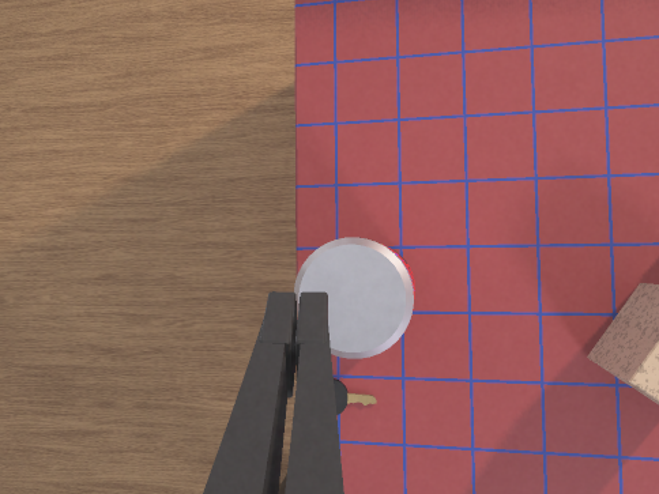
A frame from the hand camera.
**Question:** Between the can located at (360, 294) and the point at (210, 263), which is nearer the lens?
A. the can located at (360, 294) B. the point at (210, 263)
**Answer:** A

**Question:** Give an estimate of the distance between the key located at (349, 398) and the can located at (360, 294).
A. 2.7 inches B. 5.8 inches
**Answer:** B

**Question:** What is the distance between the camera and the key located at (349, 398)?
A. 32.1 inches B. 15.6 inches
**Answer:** B

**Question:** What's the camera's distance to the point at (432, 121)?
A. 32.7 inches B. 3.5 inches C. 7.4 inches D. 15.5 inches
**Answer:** D

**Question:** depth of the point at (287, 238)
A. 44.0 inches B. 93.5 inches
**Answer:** A

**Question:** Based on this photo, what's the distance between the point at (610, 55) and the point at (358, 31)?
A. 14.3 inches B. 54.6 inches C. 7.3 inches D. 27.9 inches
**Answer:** C

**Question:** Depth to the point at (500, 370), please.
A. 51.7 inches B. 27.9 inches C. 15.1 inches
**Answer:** C

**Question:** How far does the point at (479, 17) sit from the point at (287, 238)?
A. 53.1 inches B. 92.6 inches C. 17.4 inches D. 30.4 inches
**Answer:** D

